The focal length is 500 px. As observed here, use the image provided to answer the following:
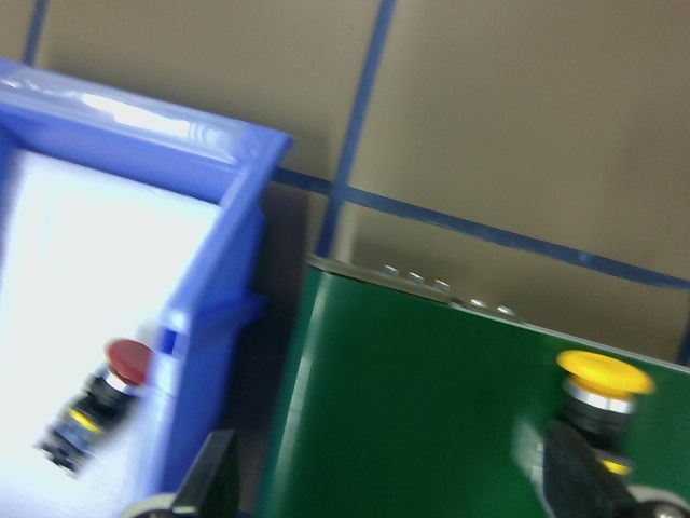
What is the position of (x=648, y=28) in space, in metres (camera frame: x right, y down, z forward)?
(0.185, -0.145, 0.313)

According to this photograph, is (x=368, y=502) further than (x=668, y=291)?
No

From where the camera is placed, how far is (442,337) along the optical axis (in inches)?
10.56

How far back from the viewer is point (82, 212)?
13.05 inches

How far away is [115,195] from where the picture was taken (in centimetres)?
32.9

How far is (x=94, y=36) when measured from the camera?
0.343m

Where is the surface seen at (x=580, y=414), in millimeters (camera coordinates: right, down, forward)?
(117, 80, 258)

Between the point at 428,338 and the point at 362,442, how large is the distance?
6.9cm

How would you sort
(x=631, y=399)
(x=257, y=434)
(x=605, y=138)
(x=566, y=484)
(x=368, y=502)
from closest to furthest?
(x=566, y=484) < (x=631, y=399) < (x=368, y=502) < (x=605, y=138) < (x=257, y=434)

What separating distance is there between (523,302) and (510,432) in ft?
0.318

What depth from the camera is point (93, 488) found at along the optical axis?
0.343 meters

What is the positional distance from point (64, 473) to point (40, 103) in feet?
0.802

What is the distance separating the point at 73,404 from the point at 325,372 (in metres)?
0.148

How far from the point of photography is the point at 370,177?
33.7 centimetres

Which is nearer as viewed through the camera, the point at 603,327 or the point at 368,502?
the point at 368,502

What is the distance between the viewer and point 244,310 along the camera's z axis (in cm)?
29.4

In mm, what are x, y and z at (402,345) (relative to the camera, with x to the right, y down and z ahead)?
(26, 46, 270)

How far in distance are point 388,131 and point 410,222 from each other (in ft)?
0.205

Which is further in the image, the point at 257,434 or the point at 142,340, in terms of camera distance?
the point at 257,434

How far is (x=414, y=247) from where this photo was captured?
33.8 cm

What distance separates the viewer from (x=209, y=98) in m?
0.340

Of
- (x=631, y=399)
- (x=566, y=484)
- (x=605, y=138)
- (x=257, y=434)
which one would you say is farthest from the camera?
(x=257, y=434)

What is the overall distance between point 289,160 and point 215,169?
0.069 metres
